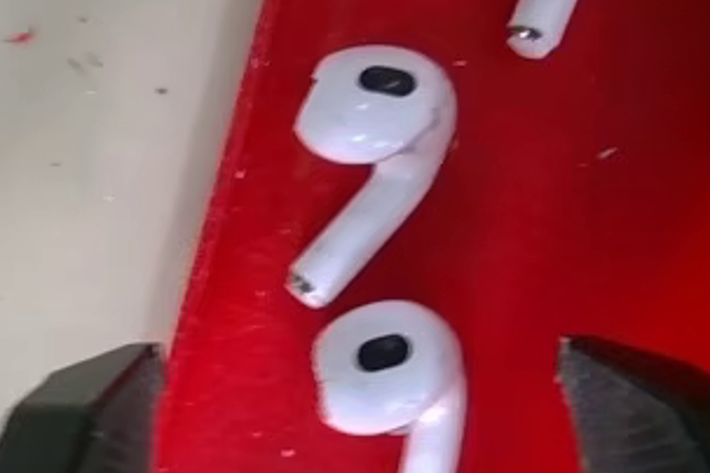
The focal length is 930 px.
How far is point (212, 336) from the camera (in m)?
0.137
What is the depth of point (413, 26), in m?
0.134
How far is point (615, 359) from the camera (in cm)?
9.5
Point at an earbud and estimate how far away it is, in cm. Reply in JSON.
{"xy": [383, 106], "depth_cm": 12.8}
